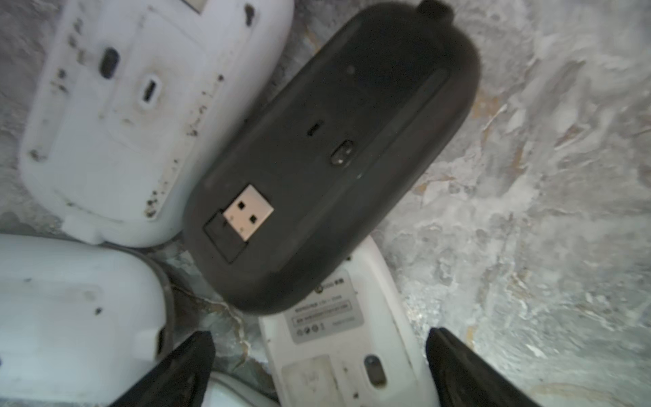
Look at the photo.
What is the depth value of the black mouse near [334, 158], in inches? 2.8 in
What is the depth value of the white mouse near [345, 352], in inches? 3.2 in
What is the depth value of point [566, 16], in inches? 3.8 in
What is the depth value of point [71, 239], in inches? 3.5 in
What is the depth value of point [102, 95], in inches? 2.6 in
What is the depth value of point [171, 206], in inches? 3.2 in
